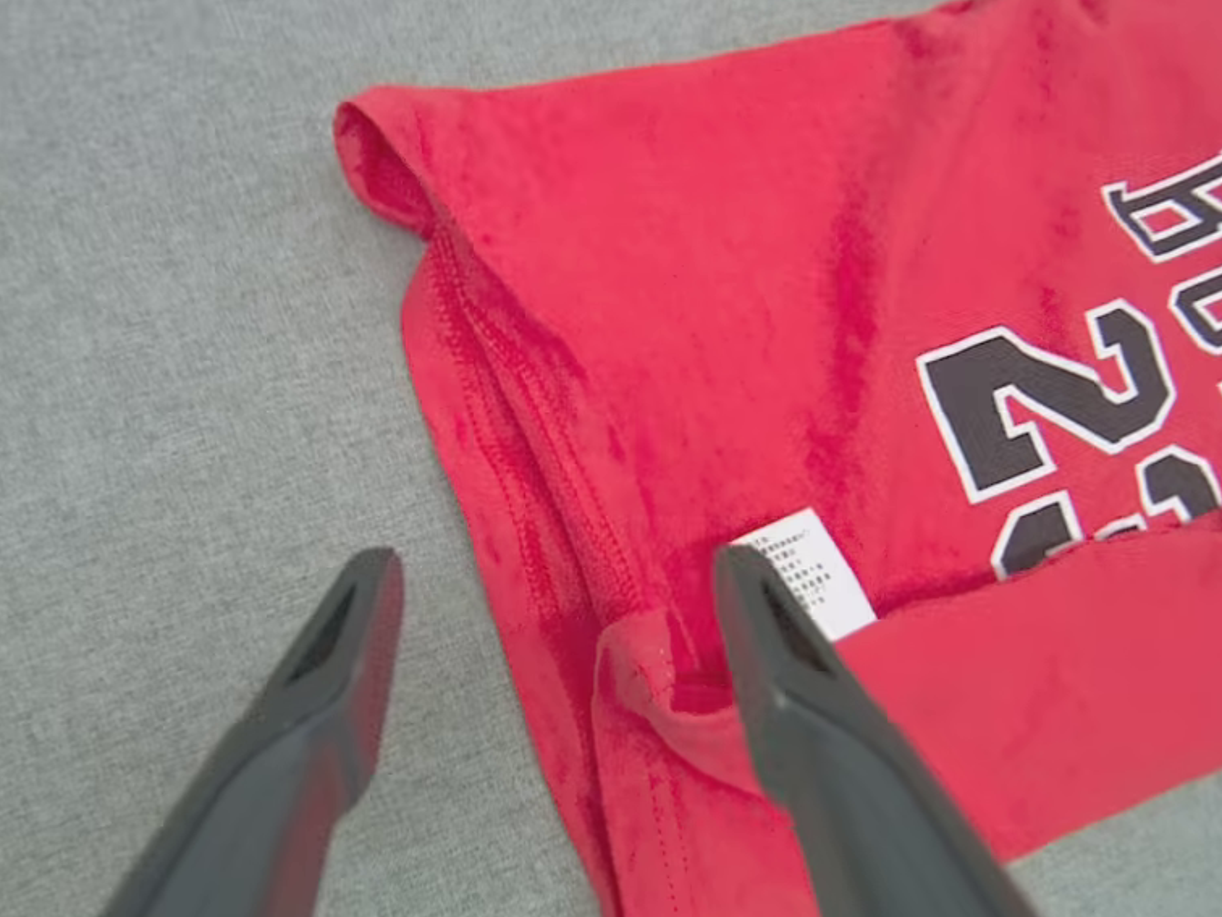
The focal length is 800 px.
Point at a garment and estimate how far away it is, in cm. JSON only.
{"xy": [1019, 272], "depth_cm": 22.8}
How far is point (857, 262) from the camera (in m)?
0.220
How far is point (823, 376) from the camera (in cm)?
21.4
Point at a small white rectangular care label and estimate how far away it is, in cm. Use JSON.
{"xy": [796, 544], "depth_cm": 19.4}
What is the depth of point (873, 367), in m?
0.215
